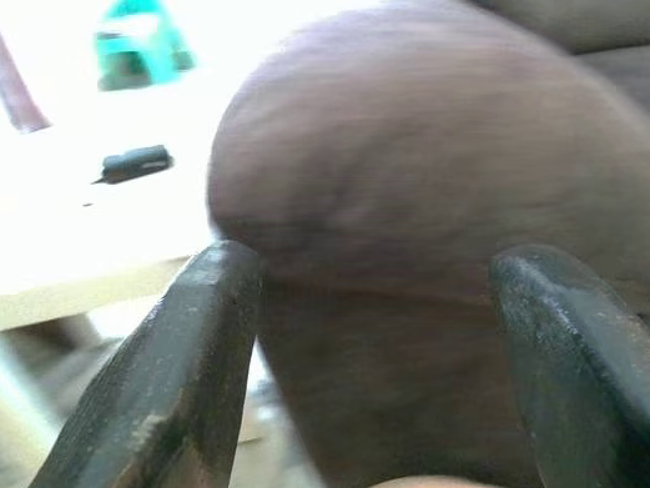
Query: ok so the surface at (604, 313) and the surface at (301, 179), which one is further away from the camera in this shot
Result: The surface at (301, 179).
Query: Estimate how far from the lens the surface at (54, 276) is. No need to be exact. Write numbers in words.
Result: Five hundred sixty-two millimetres.
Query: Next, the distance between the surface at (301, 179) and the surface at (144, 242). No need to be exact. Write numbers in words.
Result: Four hundred twenty-six millimetres.
